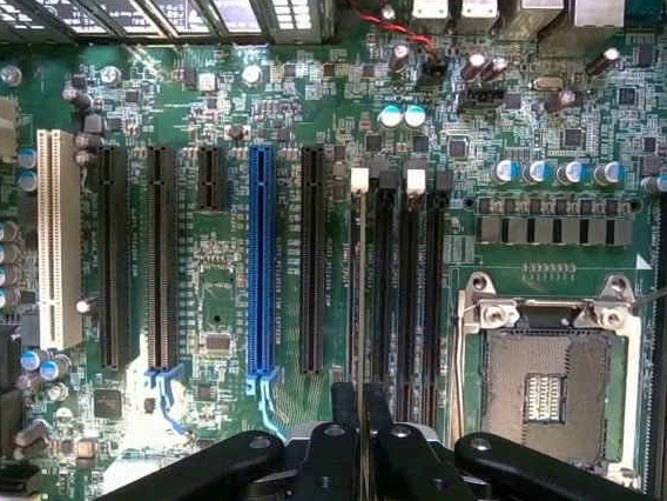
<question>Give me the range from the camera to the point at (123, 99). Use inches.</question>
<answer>7 in</answer>
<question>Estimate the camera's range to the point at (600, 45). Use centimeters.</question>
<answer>18 cm</answer>
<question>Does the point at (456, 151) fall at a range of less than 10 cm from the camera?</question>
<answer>no</answer>
